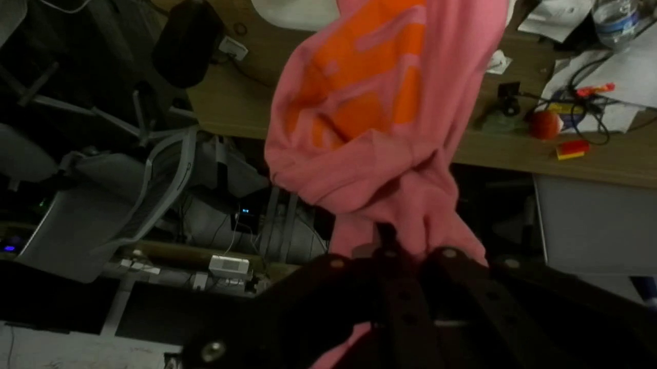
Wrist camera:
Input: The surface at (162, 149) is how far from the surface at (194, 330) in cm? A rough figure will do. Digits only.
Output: 145
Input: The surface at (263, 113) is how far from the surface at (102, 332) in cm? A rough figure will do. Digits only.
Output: 234
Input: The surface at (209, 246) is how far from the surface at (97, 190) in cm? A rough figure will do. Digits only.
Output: 101
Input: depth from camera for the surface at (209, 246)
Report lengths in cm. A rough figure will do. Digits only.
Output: 307
